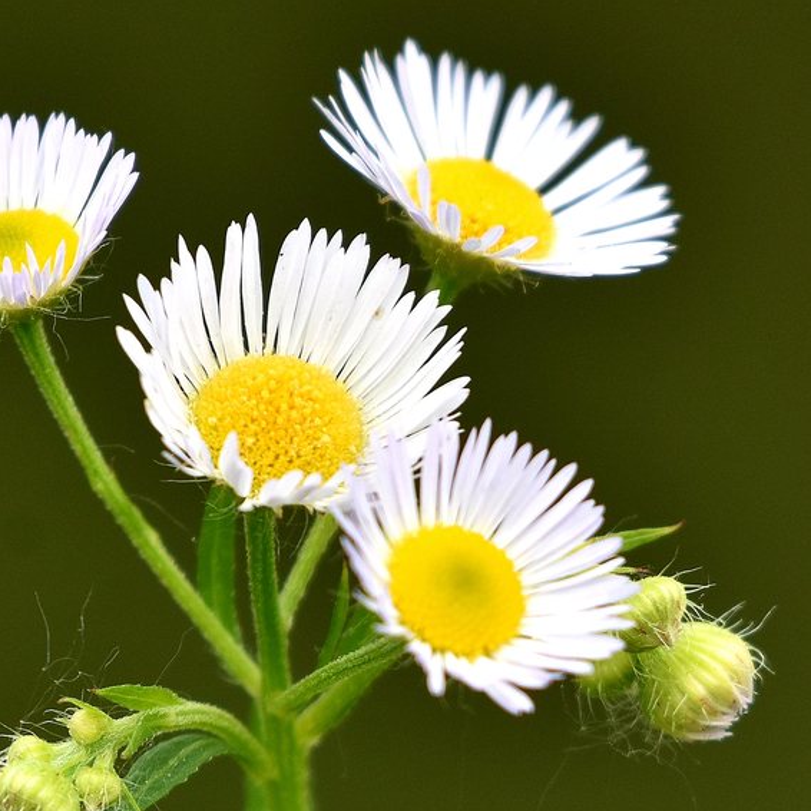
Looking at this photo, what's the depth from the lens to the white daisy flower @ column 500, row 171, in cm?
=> 14.6cm
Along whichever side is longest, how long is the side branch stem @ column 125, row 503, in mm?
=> 19mm
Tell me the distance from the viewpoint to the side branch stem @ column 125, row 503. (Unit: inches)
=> 4.7in
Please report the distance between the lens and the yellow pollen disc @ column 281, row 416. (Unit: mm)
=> 121mm
